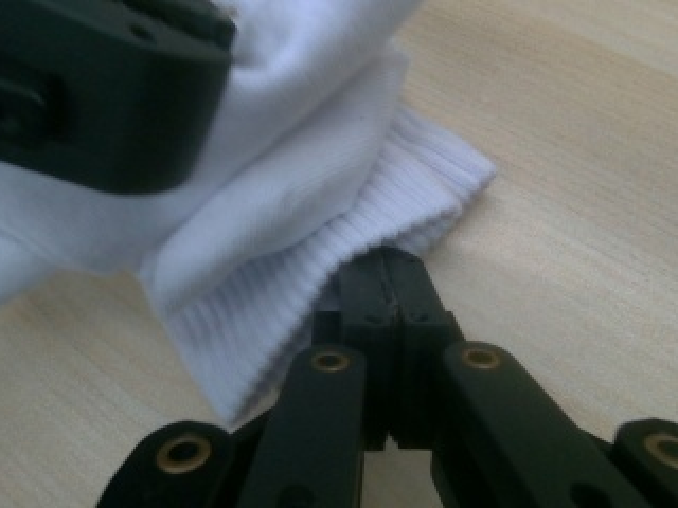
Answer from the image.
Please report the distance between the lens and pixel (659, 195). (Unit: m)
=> 0.111
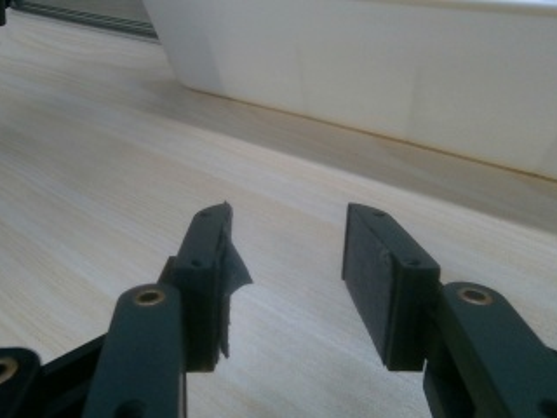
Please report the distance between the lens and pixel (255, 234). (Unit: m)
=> 0.179
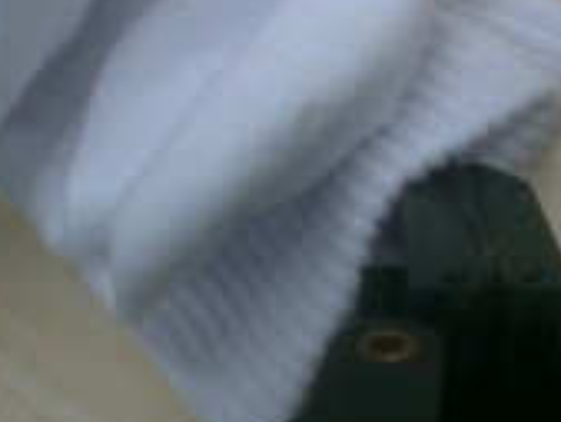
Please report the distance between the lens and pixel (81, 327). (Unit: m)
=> 0.133
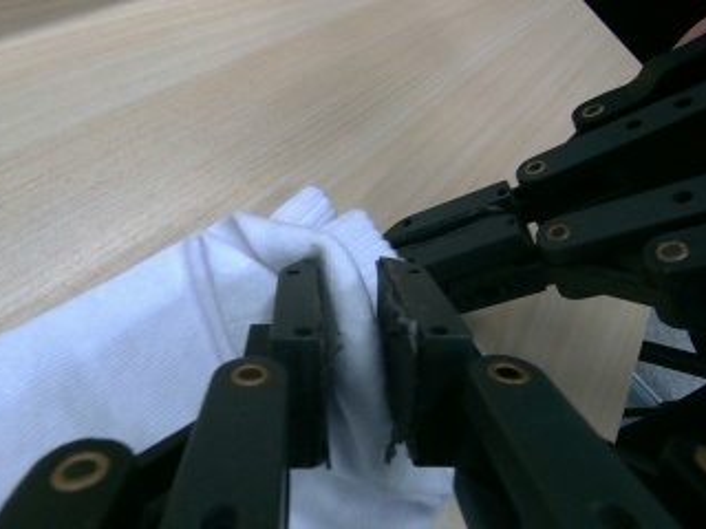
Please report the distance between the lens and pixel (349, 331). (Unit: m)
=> 0.092
